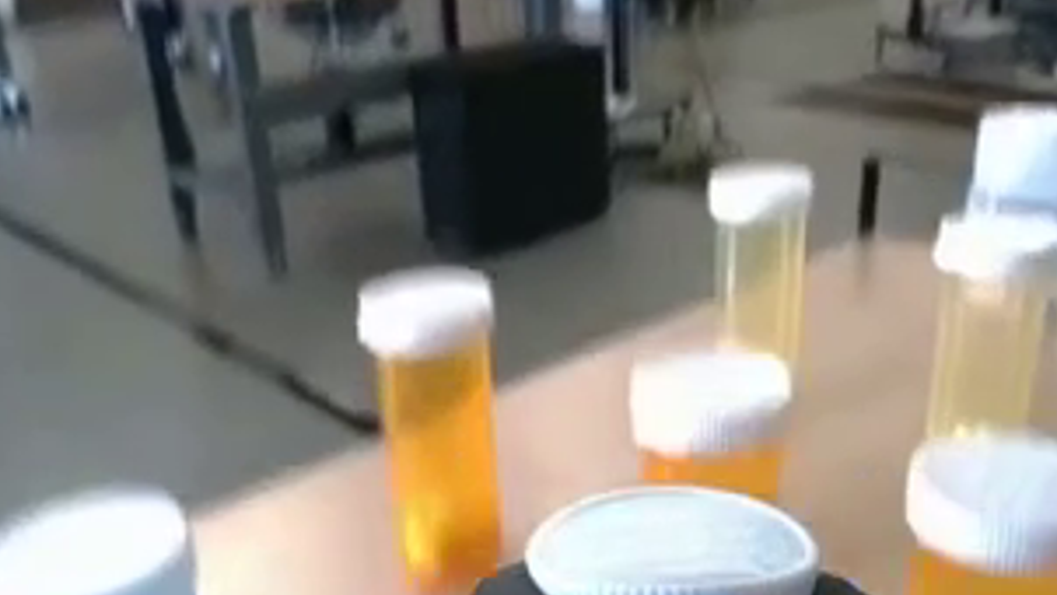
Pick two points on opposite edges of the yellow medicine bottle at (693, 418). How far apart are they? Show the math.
True size ≈ 2.5 cm
Edge pixels: (631, 411), (780, 429)
Size in pixels = √((780 - 631)² + (429 - 411)²) = 150 px
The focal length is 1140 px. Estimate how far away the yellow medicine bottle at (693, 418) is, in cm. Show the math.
Depth = focal length · true size / size in pixels = 1140 · 2.5 / 150 = 19.0 cm
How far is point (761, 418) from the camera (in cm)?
18.5
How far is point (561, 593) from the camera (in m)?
0.096
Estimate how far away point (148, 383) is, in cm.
279.7
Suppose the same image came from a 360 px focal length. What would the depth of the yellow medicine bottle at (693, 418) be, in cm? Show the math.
Depth = focal length · true size / size in pixels = 360 · 2.5 / 150 = 6.0 cm
